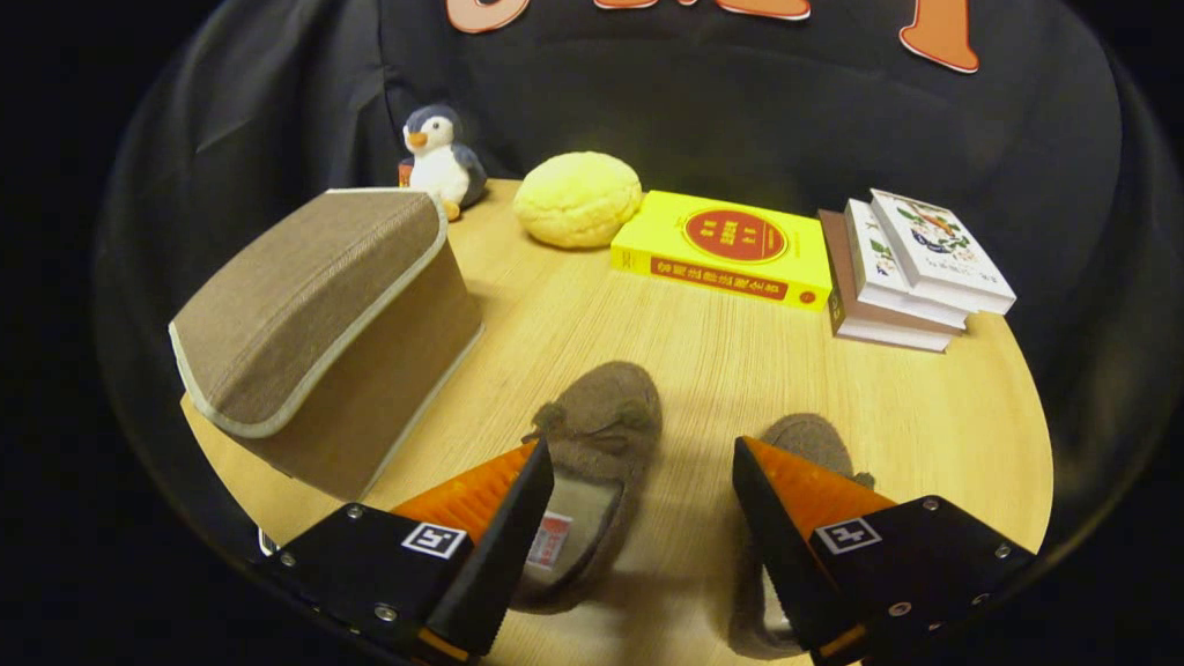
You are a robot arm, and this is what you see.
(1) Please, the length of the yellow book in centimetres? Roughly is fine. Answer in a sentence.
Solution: The longest visible dimension of the yellow book is 27 cm.
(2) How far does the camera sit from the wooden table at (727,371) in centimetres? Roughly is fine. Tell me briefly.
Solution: The wooden table is at a depth of 35 cm.
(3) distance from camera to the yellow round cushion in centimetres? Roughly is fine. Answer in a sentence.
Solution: The yellow round cushion has a depth from the camera of 46 cm.
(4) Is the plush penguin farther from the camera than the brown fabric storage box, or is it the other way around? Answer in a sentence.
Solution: Between the plush penguin and the brown fabric storage box, the more distant from the lens is the plush penguin.
